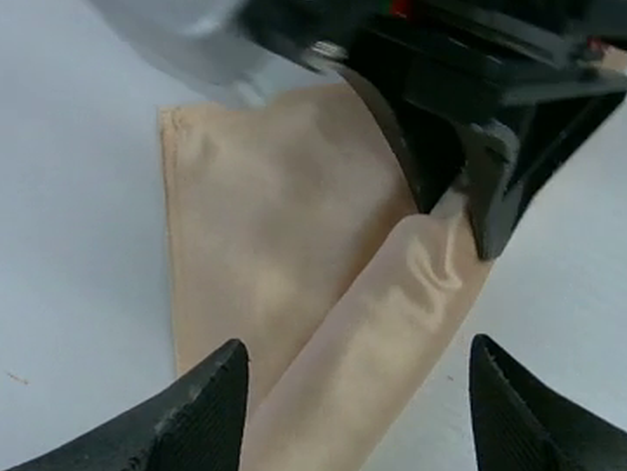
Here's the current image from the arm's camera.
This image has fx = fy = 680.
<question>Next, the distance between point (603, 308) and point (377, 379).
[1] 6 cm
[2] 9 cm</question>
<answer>[2] 9 cm</answer>
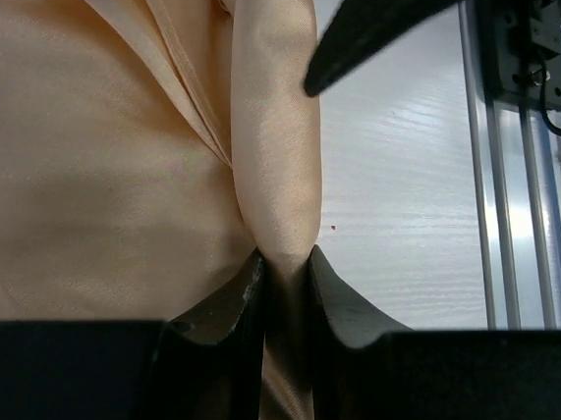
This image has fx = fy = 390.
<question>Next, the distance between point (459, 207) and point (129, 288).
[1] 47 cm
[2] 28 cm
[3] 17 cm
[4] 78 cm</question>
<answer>[3] 17 cm</answer>
